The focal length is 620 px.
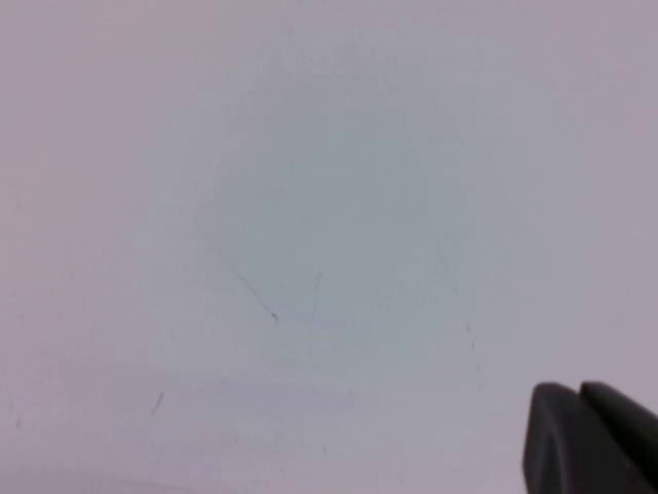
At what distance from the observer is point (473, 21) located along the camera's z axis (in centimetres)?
44.2

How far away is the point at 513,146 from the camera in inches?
18.30

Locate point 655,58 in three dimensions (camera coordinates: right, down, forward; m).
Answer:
(0.234, -0.138, 0.438)

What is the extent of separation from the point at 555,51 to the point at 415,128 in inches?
4.29

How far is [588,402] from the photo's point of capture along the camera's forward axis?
4.04 inches

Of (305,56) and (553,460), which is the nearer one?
(553,460)

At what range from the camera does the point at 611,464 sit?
3.24 inches

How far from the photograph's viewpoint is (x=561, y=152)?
1.516ft

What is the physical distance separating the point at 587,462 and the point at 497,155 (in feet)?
1.342

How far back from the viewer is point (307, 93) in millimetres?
468

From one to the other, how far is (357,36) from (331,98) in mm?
47

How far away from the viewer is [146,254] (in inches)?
20.08

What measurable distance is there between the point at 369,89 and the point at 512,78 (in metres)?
0.103

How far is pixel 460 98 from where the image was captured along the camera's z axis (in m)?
0.459

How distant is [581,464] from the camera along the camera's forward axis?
3.24 inches

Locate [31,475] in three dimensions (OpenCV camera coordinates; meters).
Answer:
(-0.262, 0.201, 0.568)

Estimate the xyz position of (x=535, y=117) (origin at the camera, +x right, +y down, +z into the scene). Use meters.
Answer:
(0.157, -0.100, 0.458)

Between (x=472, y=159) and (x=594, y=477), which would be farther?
(x=472, y=159)

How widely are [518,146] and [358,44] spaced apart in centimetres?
14.0

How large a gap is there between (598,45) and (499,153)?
3.86 inches
